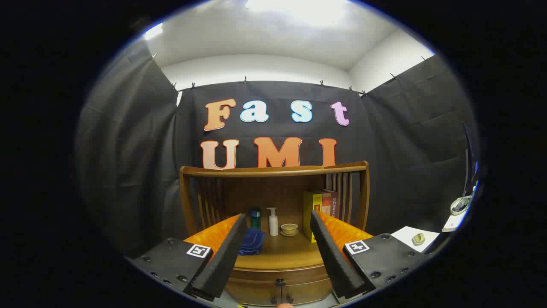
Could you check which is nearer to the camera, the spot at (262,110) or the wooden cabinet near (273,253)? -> the wooden cabinet near (273,253)
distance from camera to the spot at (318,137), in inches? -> That's 48.5in.
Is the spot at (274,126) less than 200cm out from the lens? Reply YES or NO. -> YES
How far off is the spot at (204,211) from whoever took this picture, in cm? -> I'd say 45.9cm.
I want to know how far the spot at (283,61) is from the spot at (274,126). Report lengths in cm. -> I get 143.9cm.
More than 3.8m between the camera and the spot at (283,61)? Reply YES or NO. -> NO
